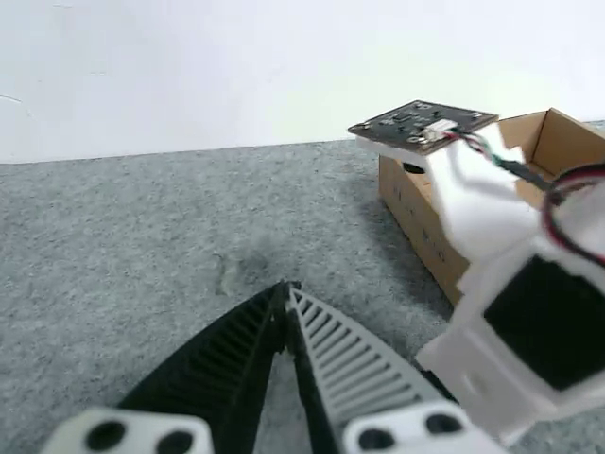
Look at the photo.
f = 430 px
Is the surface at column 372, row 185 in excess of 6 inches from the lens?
yes
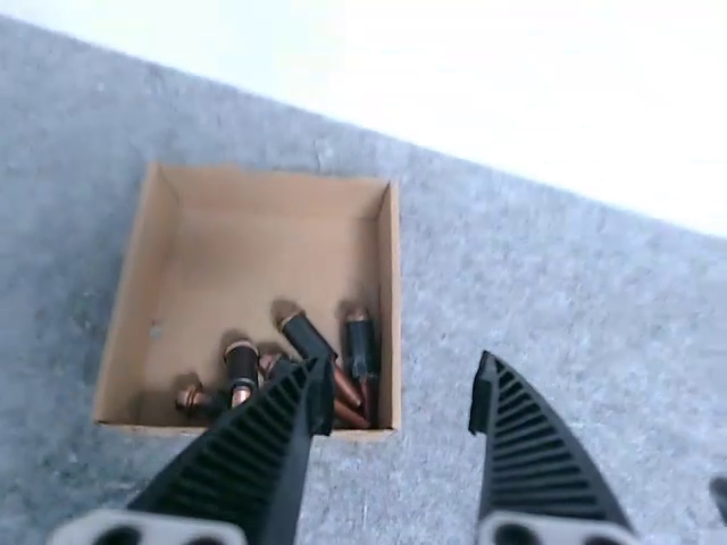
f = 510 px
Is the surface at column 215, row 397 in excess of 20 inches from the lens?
no
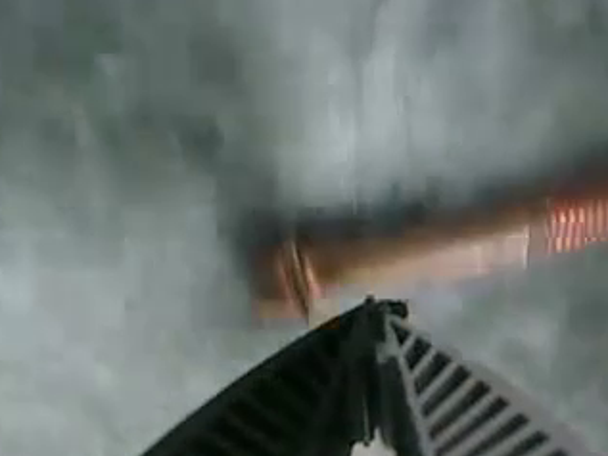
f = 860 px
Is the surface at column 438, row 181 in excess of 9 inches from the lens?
no
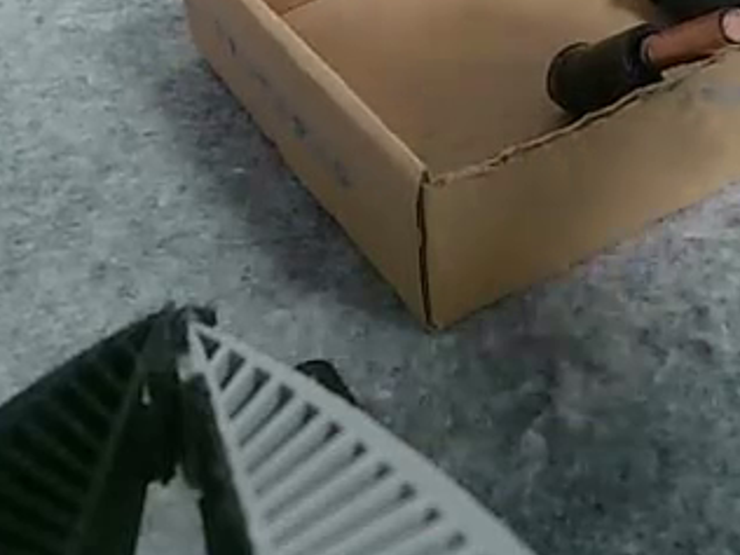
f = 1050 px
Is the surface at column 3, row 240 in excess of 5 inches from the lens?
yes
